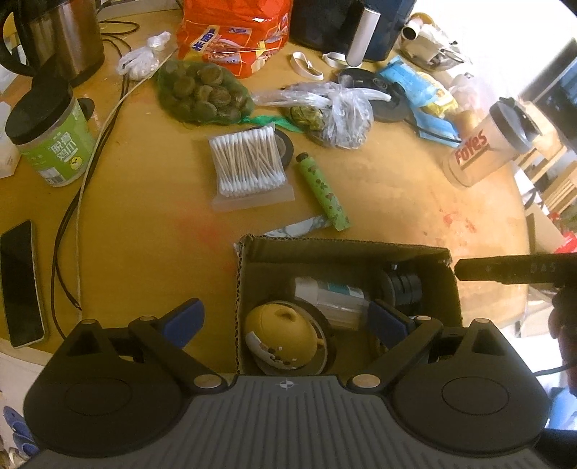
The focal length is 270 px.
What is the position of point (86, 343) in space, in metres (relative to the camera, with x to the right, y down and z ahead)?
(-0.069, 0.036, 0.069)

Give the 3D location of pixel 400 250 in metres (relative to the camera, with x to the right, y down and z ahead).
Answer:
(0.118, 0.010, 0.258)

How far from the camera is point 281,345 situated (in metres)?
0.204

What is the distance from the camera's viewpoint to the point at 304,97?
339mm

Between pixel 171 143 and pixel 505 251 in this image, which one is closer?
pixel 171 143

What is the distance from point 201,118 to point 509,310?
611mm

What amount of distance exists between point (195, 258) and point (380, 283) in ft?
0.651

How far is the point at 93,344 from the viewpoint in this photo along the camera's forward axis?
0.069 metres

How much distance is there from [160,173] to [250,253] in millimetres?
166

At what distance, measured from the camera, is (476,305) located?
0.345 m

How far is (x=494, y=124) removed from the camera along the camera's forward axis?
283 millimetres

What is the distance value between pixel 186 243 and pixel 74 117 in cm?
21.2

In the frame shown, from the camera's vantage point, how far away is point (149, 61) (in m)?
0.325

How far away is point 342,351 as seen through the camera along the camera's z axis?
10.88 inches

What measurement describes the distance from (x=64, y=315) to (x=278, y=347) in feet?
0.818

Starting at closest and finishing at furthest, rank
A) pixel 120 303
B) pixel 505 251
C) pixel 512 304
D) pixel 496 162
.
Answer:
pixel 120 303 < pixel 496 162 < pixel 512 304 < pixel 505 251

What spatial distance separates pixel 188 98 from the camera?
1.020ft

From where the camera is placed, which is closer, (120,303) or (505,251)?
(120,303)

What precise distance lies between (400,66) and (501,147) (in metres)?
0.287

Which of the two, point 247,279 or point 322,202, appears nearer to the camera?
point 247,279

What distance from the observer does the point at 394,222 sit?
35.5 centimetres

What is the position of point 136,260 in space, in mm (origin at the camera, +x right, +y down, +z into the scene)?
(-166, 22, 266)

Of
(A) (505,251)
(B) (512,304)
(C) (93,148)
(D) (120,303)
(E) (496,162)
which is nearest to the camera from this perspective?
(D) (120,303)
